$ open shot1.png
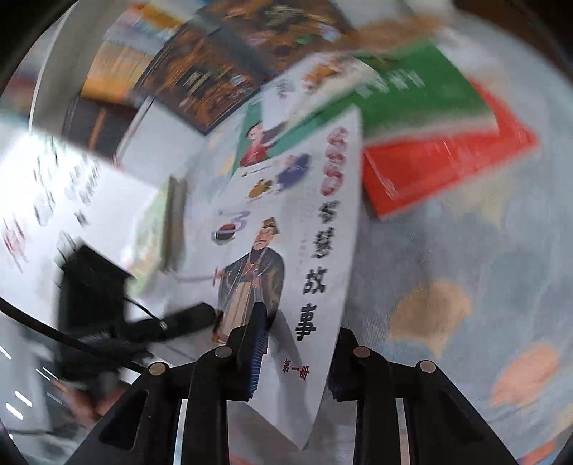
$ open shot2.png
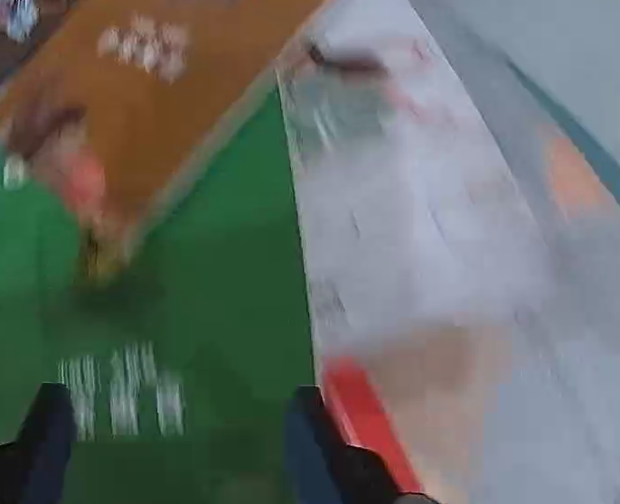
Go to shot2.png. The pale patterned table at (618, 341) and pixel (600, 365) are 10 mm apart.
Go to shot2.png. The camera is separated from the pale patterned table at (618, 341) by 160 mm.
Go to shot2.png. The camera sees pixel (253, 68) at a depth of 225 mm.
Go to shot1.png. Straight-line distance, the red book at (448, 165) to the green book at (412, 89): 90 mm.
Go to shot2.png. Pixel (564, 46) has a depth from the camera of 200 mm.
